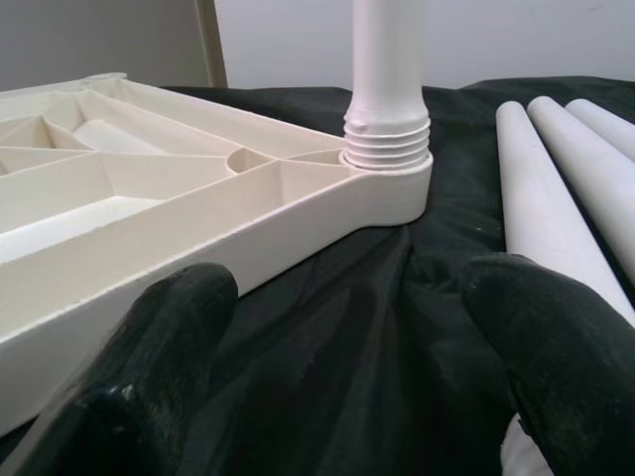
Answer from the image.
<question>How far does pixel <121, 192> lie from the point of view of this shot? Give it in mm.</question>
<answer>240 millimeters.</answer>
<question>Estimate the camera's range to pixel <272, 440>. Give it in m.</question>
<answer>0.106 meters.</answer>
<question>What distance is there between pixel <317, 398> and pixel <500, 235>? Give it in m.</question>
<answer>0.127 meters.</answer>
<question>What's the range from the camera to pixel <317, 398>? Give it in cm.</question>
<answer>11.6 centimeters.</answer>
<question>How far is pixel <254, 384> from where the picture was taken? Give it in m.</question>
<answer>0.121 meters.</answer>
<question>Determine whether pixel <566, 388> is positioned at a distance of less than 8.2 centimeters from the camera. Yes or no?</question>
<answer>Yes.</answer>
